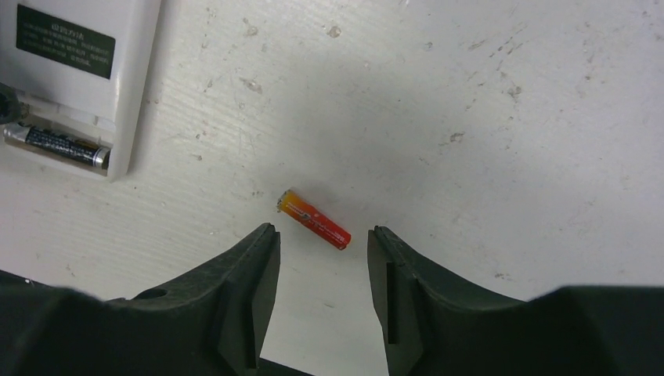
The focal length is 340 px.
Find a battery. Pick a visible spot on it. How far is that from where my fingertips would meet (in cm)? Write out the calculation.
Where the fingertips would meet: at (322, 229), depth ~ 14.9 cm
Battery: at (291, 205), depth ~ 17.5 cm
Ahead = object depth - fingertip depth = 17.5 - 14.9 = 2.6 cm
Right of the fingertips ~ -1.6 cm
Down from the fingertips ~ -0.9 cm
Total distance = sqrt(ahead**2 + right**2 + down**2) = sqrt(2.6**2 + (-1.6)**2 + (-0.9)**2) = 3.2 cm
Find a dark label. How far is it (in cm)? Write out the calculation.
Location: (52, 38)
Edge pixels: (57, 61), (70, 23)
Size in pixels = sqrt((70 - 57)**2 + (61 - 23)**2) = 40 px
True size ~ 1.6 cm
Depth = focal length * true size / size in pixels = 340 * 1.6 / 40 = 13.6 cm
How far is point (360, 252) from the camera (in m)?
0.192
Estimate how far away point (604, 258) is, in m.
0.196
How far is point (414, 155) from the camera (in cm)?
17.3
